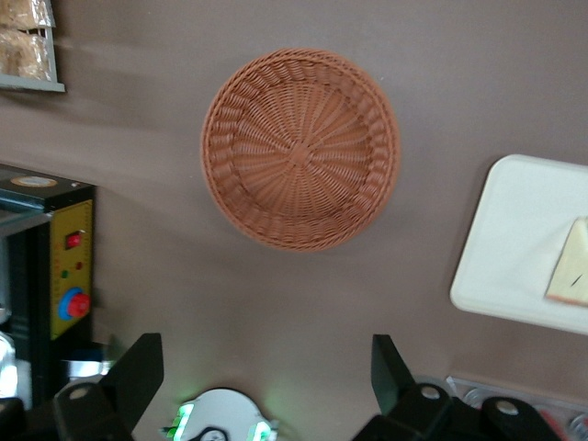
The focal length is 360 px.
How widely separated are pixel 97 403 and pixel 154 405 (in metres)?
0.78

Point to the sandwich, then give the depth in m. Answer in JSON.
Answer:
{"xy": [569, 266], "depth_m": 0.575}

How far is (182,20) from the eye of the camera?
53.8cm

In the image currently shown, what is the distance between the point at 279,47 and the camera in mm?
533

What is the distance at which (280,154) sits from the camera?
56.8 centimetres

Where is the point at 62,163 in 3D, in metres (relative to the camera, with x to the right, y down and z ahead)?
(-0.414, -0.108, 0.624)

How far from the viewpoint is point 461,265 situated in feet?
1.95

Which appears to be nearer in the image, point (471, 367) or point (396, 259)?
point (396, 259)

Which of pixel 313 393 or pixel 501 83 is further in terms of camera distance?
pixel 313 393

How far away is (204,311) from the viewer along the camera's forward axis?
2.222 ft

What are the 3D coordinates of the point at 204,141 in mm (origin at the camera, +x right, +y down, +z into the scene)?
(-137, -126, 530)

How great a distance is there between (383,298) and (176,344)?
413mm

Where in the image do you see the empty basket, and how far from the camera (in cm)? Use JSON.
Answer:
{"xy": [301, 148], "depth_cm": 55.8}

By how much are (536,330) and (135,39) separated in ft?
2.69

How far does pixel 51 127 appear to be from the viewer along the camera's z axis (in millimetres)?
608

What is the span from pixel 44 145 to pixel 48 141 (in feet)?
0.04

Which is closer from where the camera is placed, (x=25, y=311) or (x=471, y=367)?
(x=25, y=311)

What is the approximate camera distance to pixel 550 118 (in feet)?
1.71

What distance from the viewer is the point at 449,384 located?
66.1 cm
